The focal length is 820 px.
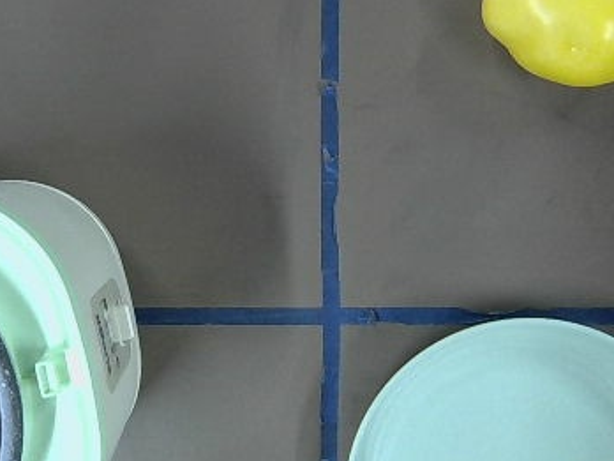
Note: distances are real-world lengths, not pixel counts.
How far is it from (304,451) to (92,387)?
8.02 inches

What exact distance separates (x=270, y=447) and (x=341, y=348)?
7.2 centimetres

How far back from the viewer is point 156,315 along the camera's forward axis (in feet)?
1.566

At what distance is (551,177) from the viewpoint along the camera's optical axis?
18.76 inches

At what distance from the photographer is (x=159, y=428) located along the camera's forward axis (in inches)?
19.09

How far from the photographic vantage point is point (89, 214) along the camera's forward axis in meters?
0.426

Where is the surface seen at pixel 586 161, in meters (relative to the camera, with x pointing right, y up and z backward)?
(0.158, 0.039, -0.476)

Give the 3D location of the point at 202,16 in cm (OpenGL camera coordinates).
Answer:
(-5.9, 12.1, -45.9)

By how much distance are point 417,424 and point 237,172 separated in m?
0.177

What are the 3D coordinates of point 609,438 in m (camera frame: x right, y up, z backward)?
(0.173, -0.119, -0.488)

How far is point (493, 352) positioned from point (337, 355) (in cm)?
8.7

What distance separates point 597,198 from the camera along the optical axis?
47.9 cm

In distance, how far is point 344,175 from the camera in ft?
1.549

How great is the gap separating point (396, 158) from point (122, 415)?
20.8cm

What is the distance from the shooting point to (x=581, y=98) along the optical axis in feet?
1.548

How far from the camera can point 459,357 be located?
47.1 centimetres

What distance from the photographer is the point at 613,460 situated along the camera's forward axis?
490mm

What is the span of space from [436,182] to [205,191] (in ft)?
0.435
